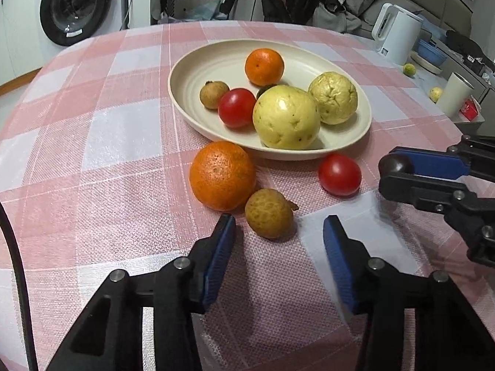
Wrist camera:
**Question:** Does the red tomato at (339, 174) surpass 0.5 in in width?
(A) No (B) Yes
**Answer:** (B)

**Question:** What's the depth to the large orange at (223, 176)?
(A) 2.2 in (B) 1.1 in (C) 4.7 in (D) 0.5 in
**Answer:** (C)

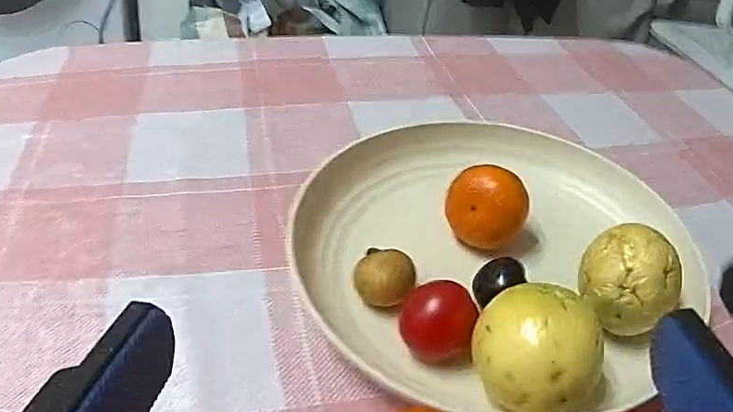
**Question:** Does the tan plated longan at (385, 276) surpass 0.4 in in width?
(A) Yes (B) No
**Answer:** (A)

**Question:** What's the depth to the bright plated mandarin at (487, 206)?
(A) 10.4 in (B) 29.5 in (C) 49.7 in (D) 17.5 in
**Answer:** (A)

